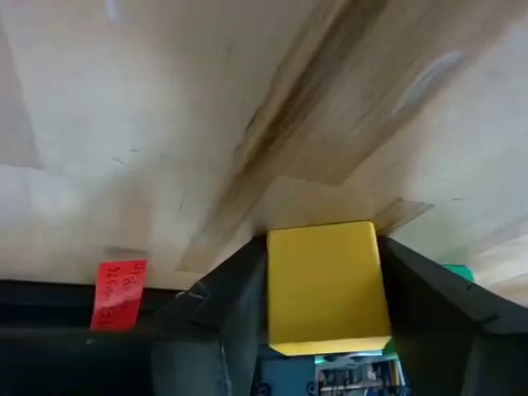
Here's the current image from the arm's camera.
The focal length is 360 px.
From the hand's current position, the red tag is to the left.
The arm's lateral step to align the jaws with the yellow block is 0.003 m to the left.
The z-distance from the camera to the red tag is 0.118 m.
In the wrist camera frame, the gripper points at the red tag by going down.
